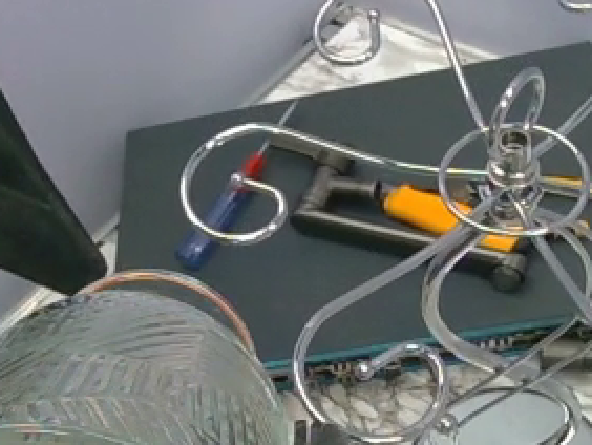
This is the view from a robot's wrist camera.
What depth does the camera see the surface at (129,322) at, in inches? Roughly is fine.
6
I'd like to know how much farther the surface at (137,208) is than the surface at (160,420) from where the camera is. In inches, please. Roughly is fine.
25
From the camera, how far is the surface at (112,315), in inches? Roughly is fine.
6
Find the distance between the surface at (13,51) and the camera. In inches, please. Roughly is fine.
28
